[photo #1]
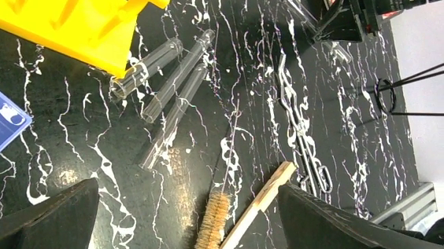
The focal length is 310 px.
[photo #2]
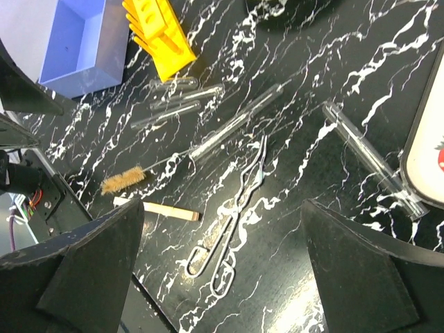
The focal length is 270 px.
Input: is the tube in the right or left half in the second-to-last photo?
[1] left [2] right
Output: 1
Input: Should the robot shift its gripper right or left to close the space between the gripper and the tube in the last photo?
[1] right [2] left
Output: 1
